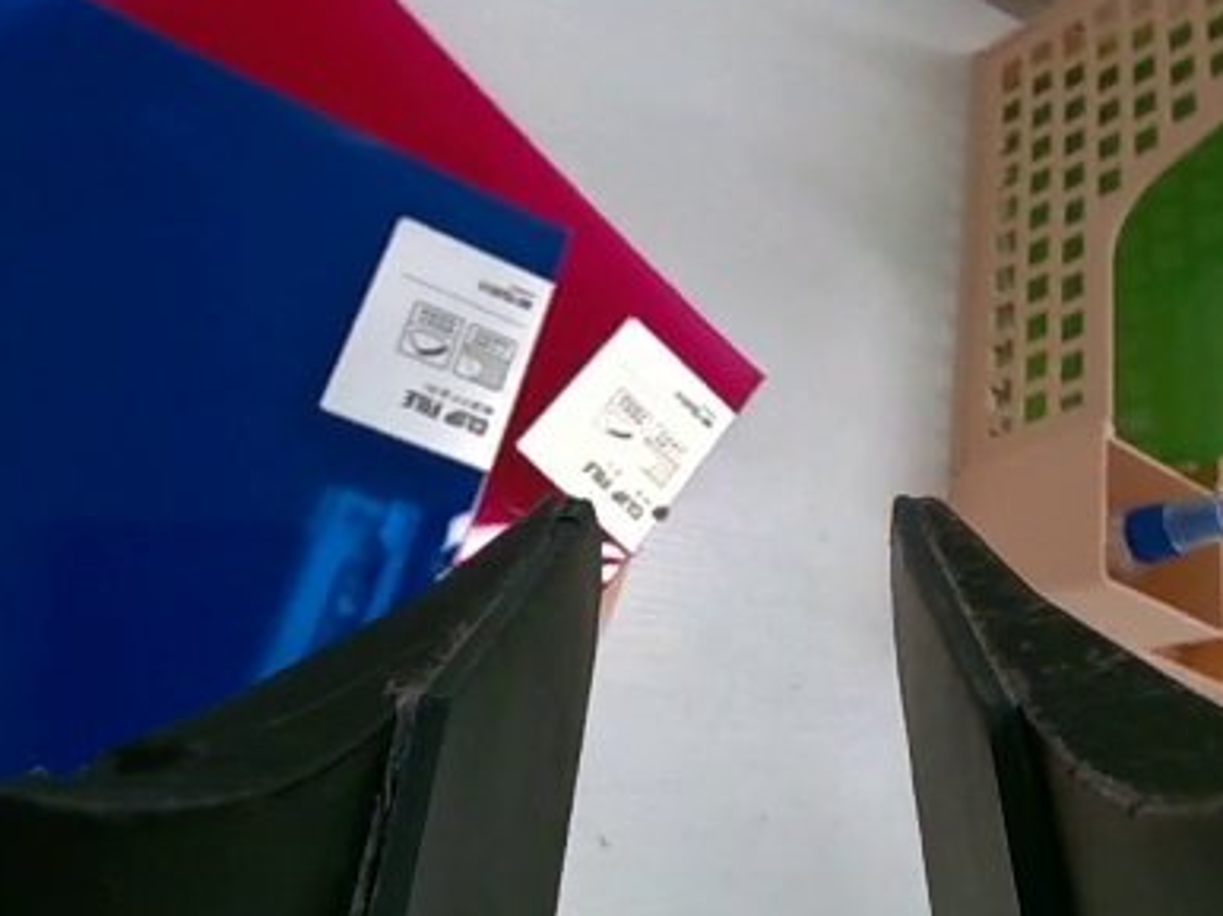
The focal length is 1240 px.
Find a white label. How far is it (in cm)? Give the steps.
Position in the image: (448, 318)
Endpoints: (360, 312), (521, 379)
Apparent size = sqrt((521 - 360)^2 + (379 - 312)^2) = 174 px
Physical size: about 5.2 cm
Distance from the camera = focal length * physical size / apparent size = 1240 * 5.2 / 174 = 37.1 cm
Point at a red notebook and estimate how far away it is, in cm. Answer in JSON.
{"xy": [632, 388], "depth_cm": 43.4}
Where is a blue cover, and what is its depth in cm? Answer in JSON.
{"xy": [74, 261], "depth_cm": 34.2}
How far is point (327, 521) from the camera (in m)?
0.351
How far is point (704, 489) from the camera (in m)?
0.479
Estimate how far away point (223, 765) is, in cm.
7.0
